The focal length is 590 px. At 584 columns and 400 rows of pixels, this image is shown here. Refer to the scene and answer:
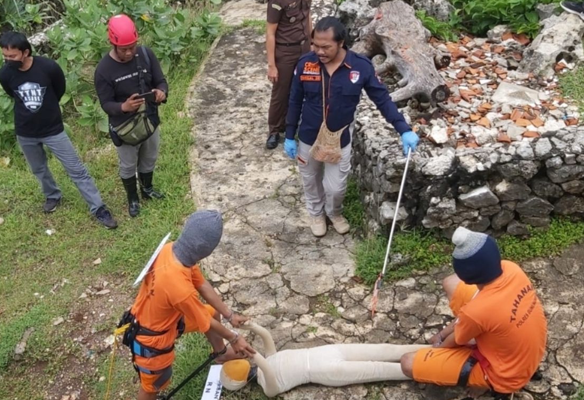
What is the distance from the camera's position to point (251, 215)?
4990mm

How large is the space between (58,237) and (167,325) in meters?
2.48

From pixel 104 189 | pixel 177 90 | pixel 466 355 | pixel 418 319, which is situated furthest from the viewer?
pixel 177 90

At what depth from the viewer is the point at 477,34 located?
6.33 meters

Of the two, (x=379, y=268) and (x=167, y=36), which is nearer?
(x=379, y=268)

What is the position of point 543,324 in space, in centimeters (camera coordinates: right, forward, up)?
(130, 304, -64)

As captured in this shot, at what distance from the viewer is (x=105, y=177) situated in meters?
5.70

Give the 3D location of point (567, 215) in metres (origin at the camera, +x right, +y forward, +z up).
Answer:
(1.99, 4.26, -0.12)

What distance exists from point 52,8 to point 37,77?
6.08m

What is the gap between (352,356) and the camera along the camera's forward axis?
11.2ft

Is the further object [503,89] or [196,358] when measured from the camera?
[503,89]

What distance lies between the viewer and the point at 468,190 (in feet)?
13.5

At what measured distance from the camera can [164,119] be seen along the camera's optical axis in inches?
251

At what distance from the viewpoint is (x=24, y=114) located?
463cm

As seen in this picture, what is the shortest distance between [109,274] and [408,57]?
3146 mm

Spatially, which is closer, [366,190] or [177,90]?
[366,190]

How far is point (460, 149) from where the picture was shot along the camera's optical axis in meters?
4.22

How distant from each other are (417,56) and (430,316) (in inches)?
97.2

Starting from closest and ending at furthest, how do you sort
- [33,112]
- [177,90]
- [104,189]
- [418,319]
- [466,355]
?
1. [466,355]
2. [418,319]
3. [33,112]
4. [104,189]
5. [177,90]

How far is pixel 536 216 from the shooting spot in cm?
418

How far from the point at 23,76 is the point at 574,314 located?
14.0ft

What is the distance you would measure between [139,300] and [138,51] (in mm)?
2237

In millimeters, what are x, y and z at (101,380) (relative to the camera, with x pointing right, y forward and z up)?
(-1209, 3683, -1147)
